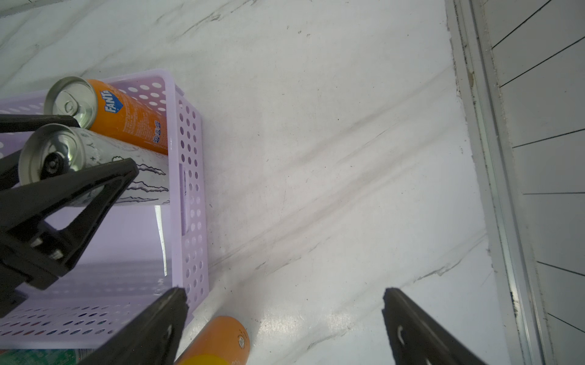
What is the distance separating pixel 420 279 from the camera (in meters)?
0.241

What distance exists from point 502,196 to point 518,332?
0.467 ft

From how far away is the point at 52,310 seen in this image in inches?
10.72

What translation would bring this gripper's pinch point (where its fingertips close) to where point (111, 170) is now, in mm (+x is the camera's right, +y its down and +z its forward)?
(-123, -59, 50)

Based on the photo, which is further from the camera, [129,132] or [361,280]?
[361,280]

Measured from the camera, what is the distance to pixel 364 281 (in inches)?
9.77

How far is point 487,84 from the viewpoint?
0.263 metres

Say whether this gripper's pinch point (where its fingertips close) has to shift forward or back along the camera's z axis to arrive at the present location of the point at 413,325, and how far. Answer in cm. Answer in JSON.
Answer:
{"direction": "back", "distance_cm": 2.2}

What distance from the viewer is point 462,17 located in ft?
0.870

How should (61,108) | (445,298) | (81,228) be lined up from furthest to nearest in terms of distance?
(445,298), (61,108), (81,228)

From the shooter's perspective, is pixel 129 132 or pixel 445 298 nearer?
pixel 129 132

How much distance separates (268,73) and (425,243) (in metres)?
0.287

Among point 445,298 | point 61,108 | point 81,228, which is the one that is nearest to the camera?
point 81,228

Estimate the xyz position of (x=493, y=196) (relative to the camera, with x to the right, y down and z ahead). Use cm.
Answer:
(25.2, 1.6, 24.7)

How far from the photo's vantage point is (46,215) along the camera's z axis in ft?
0.385

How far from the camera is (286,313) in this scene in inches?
10.08

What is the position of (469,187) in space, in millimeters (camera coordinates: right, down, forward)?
(221, 5, 245)

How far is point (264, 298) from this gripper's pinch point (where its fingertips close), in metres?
0.189

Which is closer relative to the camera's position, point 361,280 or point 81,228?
point 81,228

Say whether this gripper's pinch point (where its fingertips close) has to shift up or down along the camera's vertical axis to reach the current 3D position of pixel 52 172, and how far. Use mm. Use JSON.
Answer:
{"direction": "up", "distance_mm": 58}

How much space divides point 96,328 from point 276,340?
7.88 inches

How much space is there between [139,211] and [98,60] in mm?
240

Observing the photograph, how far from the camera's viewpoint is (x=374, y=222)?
9.94 inches

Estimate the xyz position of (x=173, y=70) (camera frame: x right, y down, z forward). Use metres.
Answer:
(-0.166, -0.156, 0.306)

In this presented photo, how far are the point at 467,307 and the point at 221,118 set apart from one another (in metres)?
0.373

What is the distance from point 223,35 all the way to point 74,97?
0.660ft

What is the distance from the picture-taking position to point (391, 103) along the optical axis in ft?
0.863
